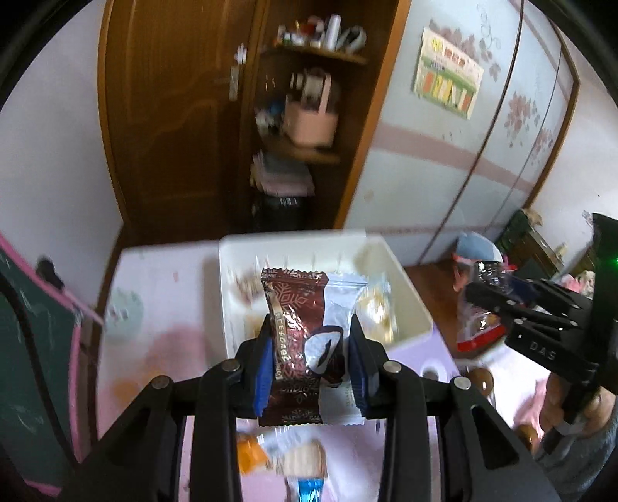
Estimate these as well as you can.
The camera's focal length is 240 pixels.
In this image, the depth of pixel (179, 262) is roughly 451 mm.
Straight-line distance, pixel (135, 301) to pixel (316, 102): 910 mm.
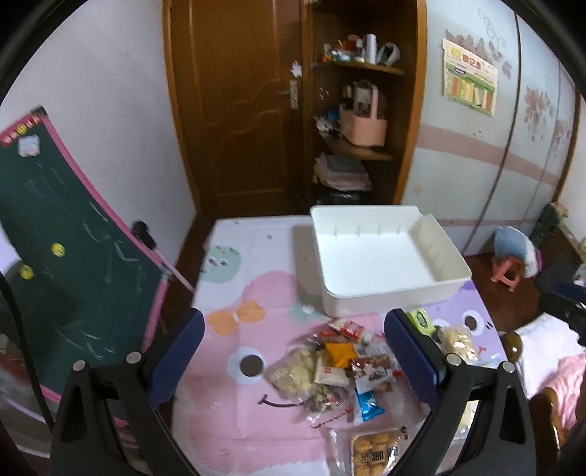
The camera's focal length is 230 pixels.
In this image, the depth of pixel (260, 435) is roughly 250 mm.
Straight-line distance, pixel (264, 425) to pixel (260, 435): 20 mm.
